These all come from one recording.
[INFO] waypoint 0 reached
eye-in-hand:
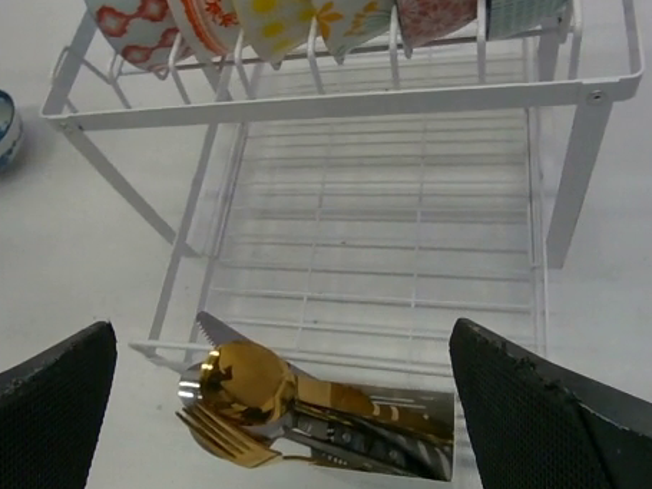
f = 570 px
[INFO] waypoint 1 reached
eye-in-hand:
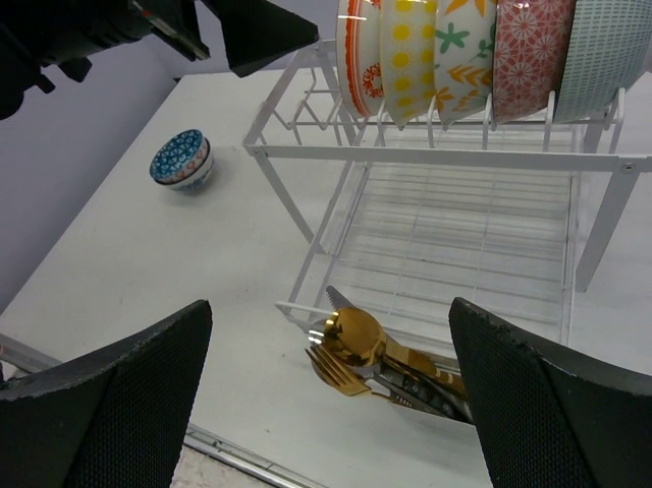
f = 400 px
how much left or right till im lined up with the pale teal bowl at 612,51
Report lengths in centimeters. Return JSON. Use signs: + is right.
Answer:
{"right_cm": 15}
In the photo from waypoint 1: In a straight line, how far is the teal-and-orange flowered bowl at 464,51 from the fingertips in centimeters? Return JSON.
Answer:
{"answer_cm": 18}
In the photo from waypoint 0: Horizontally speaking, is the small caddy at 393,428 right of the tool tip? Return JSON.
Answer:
{"answer": true}
